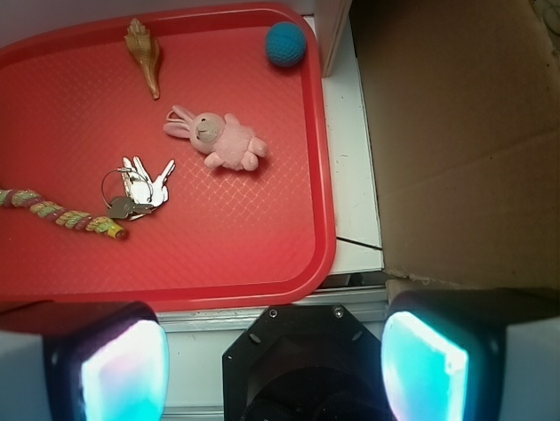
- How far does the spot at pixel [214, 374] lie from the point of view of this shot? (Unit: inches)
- Approximately 10.7 inches.
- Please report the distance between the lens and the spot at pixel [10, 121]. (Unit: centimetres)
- That's 28.7 centimetres.
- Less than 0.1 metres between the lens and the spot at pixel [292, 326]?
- No
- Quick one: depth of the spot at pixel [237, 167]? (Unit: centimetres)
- The depth is 26.7 centimetres.
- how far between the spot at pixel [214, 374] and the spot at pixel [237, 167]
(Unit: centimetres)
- Just about 19.8 centimetres.
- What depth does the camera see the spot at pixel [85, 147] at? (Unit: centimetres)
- Around 28.6 centimetres.
